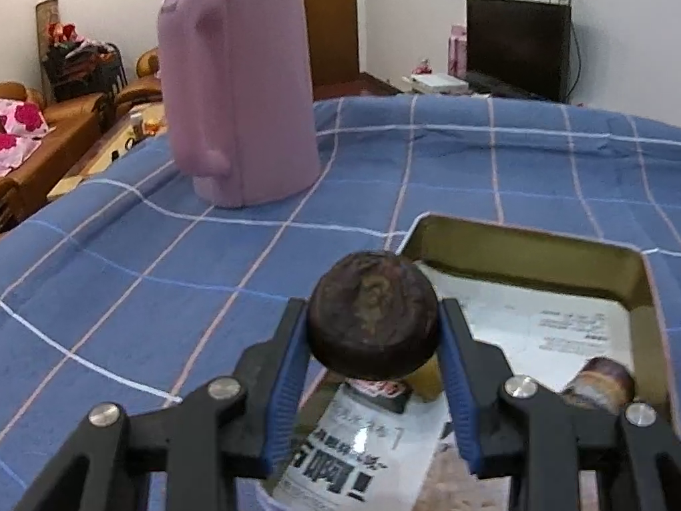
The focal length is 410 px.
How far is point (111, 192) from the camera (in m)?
0.342
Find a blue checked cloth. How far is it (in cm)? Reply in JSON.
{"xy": [117, 259], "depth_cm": 28.4}
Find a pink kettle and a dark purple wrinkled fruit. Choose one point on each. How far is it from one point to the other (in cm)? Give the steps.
Pink kettle: pixel (241, 92), depth ~ 32.8 cm
Dark purple wrinkled fruit: pixel (372, 316), depth ~ 10.4 cm
Gap in the image plane ~ 17.0 cm
Depth gap = 32.8 - 10.4 = 22.4 cm
Total distance = sqrt(gap in the image plane**2 + depth gap**2) = sqrt(17.0**2 + 22.4**2) = 28.1 cm
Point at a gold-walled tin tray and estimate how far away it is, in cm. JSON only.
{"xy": [641, 279], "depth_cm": 20.0}
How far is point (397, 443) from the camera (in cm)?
16.3
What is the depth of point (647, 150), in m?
0.387
